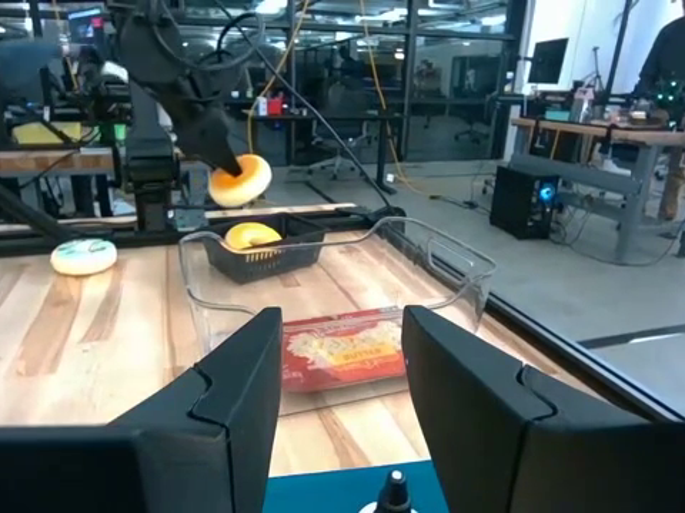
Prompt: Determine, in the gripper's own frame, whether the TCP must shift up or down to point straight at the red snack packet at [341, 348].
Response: down

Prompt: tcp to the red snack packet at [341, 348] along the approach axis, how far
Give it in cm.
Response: 26.0 centimetres

